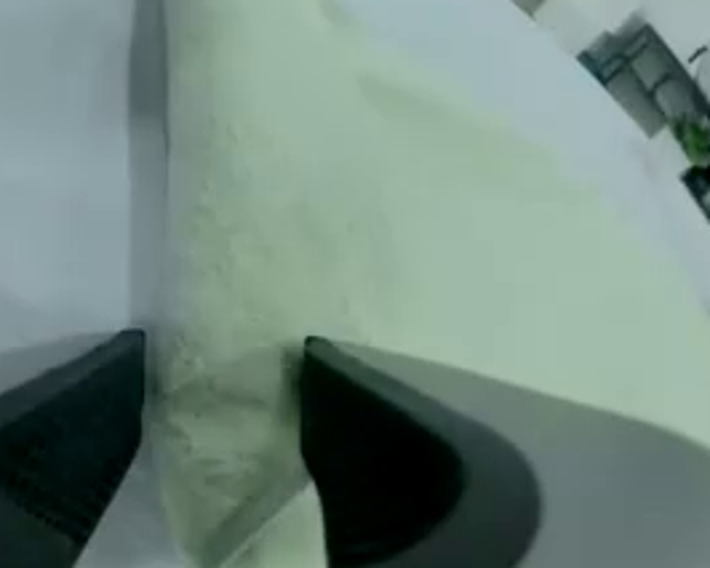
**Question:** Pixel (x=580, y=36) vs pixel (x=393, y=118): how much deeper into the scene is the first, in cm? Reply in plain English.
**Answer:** 229.1 cm.

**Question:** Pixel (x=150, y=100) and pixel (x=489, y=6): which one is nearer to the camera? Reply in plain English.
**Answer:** It looks like pixel (x=150, y=100) is nearer.

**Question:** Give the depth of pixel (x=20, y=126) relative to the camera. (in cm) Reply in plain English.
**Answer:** It's roughly 10.2 cm from the lens.

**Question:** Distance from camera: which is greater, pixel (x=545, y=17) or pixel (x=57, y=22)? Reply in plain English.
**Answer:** Pixel (x=545, y=17).

